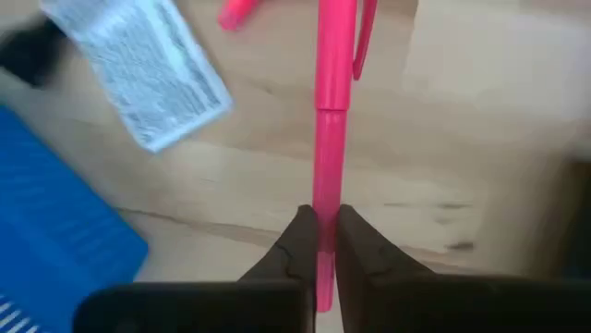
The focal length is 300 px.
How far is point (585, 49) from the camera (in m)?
0.145
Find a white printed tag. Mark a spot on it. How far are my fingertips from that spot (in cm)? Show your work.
Where the fingertips would meet: pixel (321, 219), depth ≈ 10.9 cm
White printed tag: pixel (130, 33), depth ≈ 15.1 cm
Forward = object depth - fingertip depth = 15.1 - 10.9 = 4.2 cm
Right of the fingertips ≈ -9.3 cm
Down from the fingertips ≈ -8.7 cm
Total distance = √(forward² + right² + down²) = √(4.2² + (-9.3)² + (-8.7)²) = 13.4 cm
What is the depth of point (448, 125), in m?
0.156
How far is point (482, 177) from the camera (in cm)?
16.1
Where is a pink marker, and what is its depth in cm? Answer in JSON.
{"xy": [337, 69], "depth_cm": 8.7}
